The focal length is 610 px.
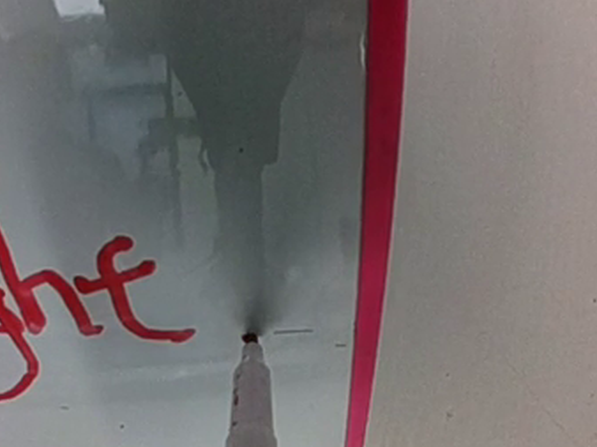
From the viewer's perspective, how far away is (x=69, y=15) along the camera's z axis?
86mm

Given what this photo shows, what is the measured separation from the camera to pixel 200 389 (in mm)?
157

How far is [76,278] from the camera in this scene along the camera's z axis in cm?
12.5

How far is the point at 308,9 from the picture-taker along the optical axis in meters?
0.09

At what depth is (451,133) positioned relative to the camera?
23.4cm

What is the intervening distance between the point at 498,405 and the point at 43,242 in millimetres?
189

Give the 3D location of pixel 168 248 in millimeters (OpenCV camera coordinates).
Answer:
(-26, 5, 121)

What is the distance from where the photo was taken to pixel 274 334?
143 millimetres

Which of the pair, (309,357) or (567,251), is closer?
(309,357)

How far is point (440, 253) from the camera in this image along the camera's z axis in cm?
23.2

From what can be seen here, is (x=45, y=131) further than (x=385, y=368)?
No

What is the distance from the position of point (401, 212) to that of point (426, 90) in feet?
0.16

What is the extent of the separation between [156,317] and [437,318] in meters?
0.13

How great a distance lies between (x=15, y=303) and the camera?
0.423ft

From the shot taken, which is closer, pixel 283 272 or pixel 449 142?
pixel 283 272

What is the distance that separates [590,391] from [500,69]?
0.14 m

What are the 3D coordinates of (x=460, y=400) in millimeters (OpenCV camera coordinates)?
(65, 70, 230)

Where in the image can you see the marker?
[249, 439]
